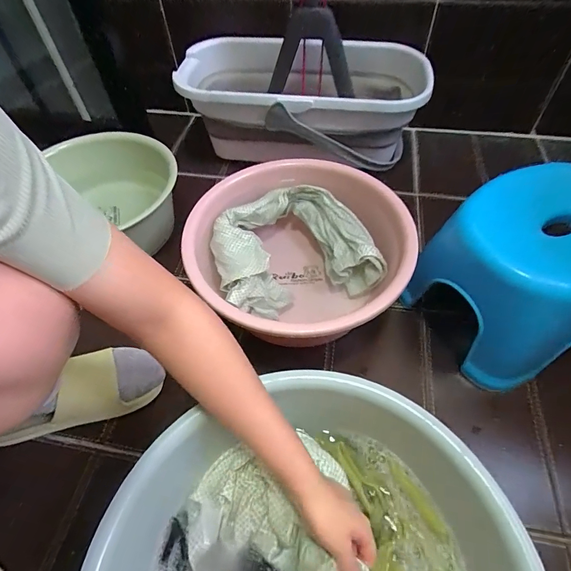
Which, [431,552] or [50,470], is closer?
[431,552]

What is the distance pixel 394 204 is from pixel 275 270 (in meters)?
0.22

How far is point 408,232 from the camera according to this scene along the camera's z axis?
520 mm

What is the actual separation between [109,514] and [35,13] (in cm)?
90.5

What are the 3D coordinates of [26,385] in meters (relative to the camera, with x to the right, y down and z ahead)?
(-0.171, 0.066, 0.234)

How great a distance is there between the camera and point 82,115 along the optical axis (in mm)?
859

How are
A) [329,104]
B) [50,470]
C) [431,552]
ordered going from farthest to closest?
1. [329,104]
2. [50,470]
3. [431,552]

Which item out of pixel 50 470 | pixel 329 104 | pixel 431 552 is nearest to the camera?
pixel 431 552

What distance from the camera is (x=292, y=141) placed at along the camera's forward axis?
0.76 m

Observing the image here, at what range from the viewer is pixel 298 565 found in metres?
0.38

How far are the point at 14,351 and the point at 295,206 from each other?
0.49m

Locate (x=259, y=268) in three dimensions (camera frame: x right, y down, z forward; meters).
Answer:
(-0.038, -0.026, 0.536)

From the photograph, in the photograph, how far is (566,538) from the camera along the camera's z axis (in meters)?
0.42

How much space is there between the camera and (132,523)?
348mm

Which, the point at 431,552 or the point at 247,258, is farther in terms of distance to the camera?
the point at 247,258

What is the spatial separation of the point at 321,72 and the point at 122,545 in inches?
37.32

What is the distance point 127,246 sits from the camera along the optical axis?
0.931 feet

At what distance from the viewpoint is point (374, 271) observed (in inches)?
21.41

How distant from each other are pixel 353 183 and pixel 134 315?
1.432ft

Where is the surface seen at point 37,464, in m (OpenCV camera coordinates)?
(-0.342, 0.246, 0.490)

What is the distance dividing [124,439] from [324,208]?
1.552 feet

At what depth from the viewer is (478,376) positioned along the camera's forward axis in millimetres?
522

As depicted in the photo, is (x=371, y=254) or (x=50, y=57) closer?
(x=371, y=254)
